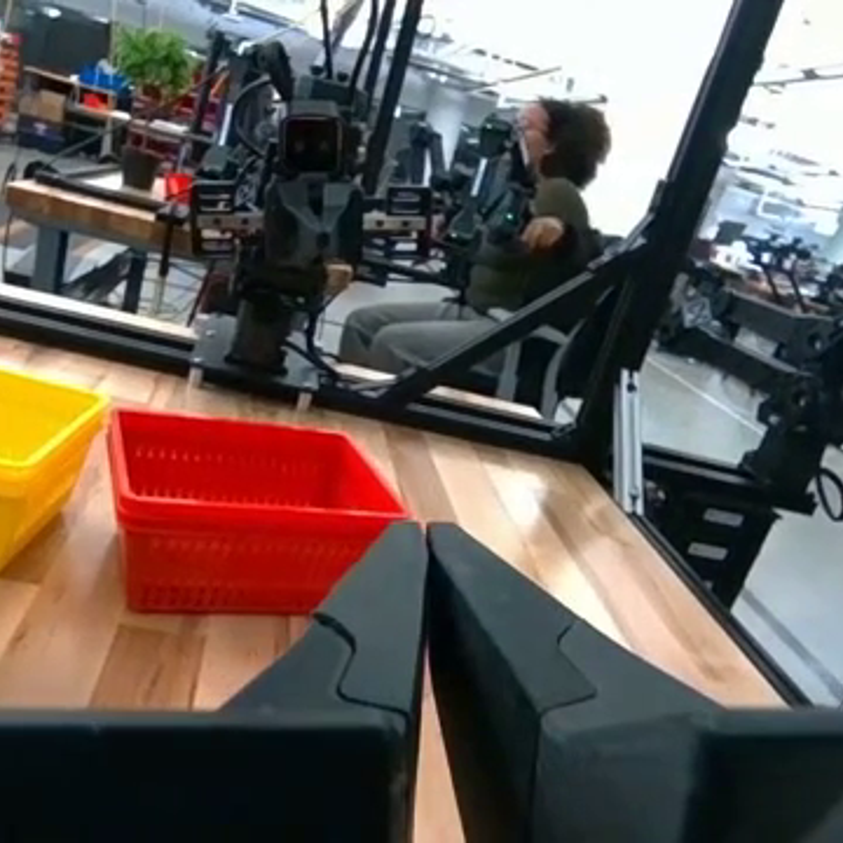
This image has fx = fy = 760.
Input: In this wrist photo, which way must the red basket at (275,511) be shifted sideways to sit at the horizontal centre?
Output: right
Input: Is the red basket at (275,511) less broad than 11 cm?
Output: No
